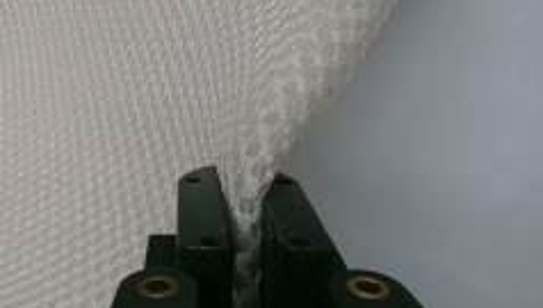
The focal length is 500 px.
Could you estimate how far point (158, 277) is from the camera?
Close to 7.1 cm.
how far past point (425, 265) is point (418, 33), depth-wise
4.5 cm more distance.
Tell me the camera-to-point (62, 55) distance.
17.4 cm, roughly.
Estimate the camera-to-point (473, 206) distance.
Point (473, 206) sits about 14.2 cm away.
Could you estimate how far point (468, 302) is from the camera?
Looks like 12.8 cm.
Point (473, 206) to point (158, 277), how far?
approx 9.9 cm
